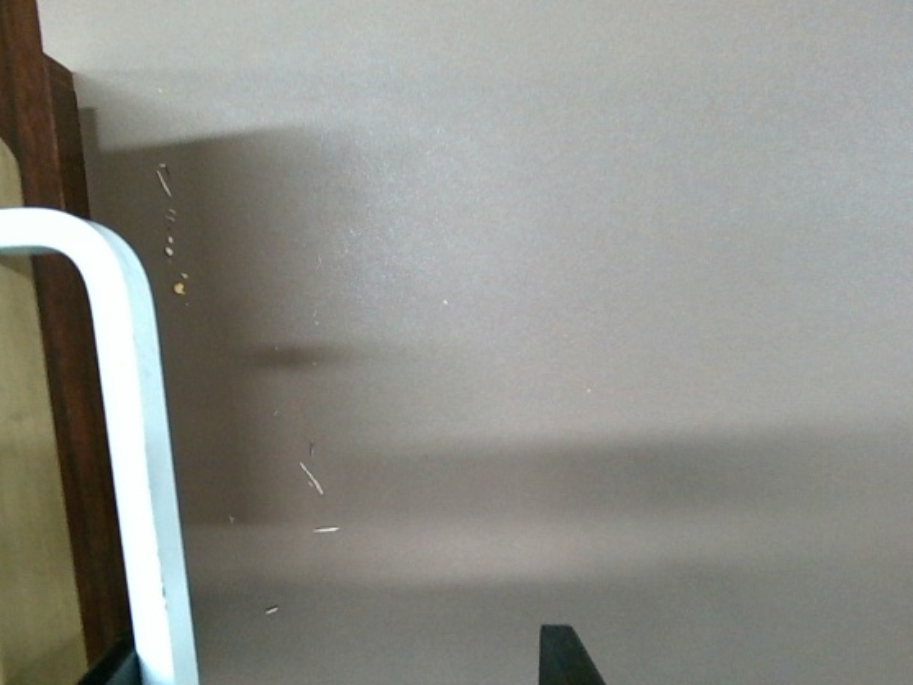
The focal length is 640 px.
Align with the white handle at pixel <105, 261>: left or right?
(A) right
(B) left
B
